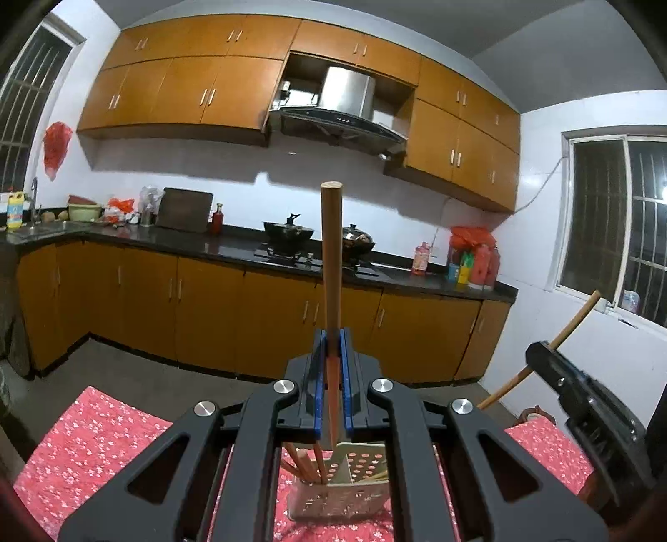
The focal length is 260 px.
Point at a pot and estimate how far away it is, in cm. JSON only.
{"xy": [288, 238], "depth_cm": 147.5}
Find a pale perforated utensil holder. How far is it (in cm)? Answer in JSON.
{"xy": [359, 462], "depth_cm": 27.2}
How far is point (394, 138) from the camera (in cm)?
140.7
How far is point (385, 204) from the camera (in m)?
1.933
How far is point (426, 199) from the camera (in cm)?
199.2
